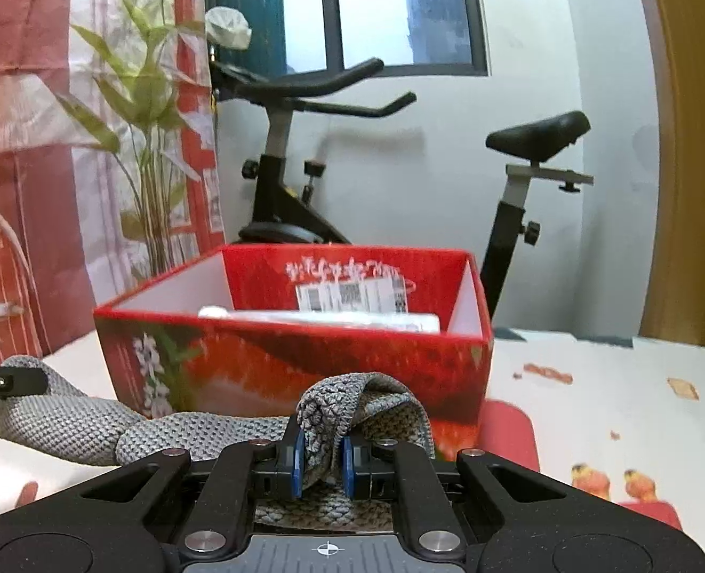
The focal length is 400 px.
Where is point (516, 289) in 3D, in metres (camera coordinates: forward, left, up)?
(1.146, -0.501, -0.001)

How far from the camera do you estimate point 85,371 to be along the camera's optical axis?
42.9 cm

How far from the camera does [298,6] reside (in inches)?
47.76

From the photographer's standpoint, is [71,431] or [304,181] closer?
[71,431]

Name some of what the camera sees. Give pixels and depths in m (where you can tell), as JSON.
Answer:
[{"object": "window", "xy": [395, 12]}, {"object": "barcode label", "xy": [350, 293], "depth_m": 0.459}]

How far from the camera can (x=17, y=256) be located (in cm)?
41.1

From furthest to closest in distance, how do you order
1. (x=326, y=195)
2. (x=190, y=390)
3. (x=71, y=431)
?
(x=326, y=195) > (x=190, y=390) > (x=71, y=431)

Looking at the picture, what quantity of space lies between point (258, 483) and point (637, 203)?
2.619 feet

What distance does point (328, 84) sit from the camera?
649mm

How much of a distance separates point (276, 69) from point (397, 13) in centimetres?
49.1

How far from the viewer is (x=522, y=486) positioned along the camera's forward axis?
0.073 meters

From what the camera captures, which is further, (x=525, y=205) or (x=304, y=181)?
(x=304, y=181)

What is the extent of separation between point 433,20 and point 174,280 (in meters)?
1.234

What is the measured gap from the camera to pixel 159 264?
71.0cm

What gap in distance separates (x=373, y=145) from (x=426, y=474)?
3.856ft

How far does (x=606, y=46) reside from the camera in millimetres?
643

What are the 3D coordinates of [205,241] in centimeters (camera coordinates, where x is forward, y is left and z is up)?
(84.2, 32.4, 10.5)

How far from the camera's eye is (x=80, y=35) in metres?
0.445
